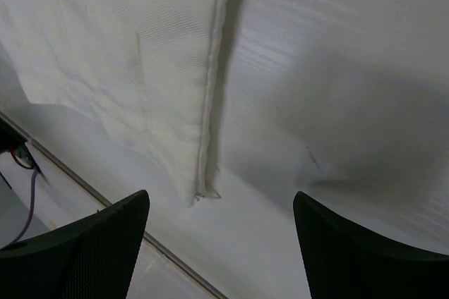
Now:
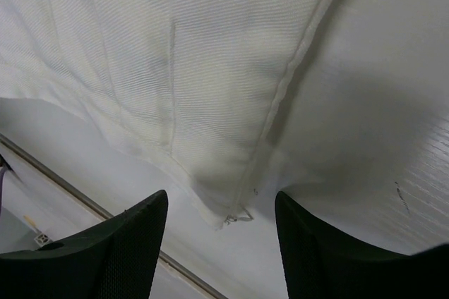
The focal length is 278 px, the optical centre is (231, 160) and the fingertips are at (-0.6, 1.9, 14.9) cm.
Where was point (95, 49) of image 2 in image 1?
[94, 57]
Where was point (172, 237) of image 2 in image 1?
[170, 228]
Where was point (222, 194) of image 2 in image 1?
[188, 171]
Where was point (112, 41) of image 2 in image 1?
[103, 51]
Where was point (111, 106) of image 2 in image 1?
[108, 104]
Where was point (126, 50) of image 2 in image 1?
[112, 57]
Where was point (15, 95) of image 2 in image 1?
[43, 101]
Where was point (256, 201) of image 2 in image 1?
[220, 179]
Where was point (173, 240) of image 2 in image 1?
[170, 232]
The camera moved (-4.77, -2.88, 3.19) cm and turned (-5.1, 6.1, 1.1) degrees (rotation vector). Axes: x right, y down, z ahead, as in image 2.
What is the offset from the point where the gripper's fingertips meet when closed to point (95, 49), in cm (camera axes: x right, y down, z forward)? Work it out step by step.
Match in image 1: (94, 57)
Lens distortion: small
Without the rotation = (94, 57) rotated by (5.1, -6.1, -1.1) degrees = (46, 23)
Disparity in x = 46 - 95 = -49 px
Pixels from centre = 46 - 231 = -185 px
Depth = (focal length * move right - pixels from centre * move ahead) / disparity = (278 * (-4.77) - (-185) * 3.19) / (-49) = (-1326.06 - (-590.15)) / (-49) = -735.91 / (-49) = 15.0 cm
Right of the camera ≈ -7.5 cm
Down from the camera ≈ -6.2 cm
Offset = (right, down, depth) - fingertips = (-7.5, -6.2, 15.0) - (-0.6, 1.9, 14.9) = (-6.9, -8.1, 0.1) cm
Is that point where the fingertips would close? no
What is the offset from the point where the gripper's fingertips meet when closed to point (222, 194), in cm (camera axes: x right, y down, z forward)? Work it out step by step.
Match in image 1: (188, 171)
Lens distortion: small
Without the rotation = (188, 171) rotated by (5.1, -6.1, -1.1) degrees = (157, 147)
Disparity in x = 157 - 222 = -65 px
Pixels from centre = 157 - 231 = -74 px
Depth = (focal length * move right - pixels from centre * move ahead) / disparity = (278 * (-4.77) - (-74) * 3.19) / (-65) = (-1326.06 - (-236.06)) / (-65) = -1090 / (-65) = 16.8 cm
Right of the camera = (x - centre x) * depth / focal length = (222 - 231) * 16.8 / 278 = -0.5 cm
Down from the camera = (y - centre y) * depth / focal length = (194 - 160) * 16.8 / 278 = 2.1 cm
Offset = (right, down, depth) - fingertips = (-0.5, 2.1, 16.8) - (-0.6, 1.9, 14.9) = (0.1, 0.2, 1.9) cm
Is that point where the fingertips would close? maybe
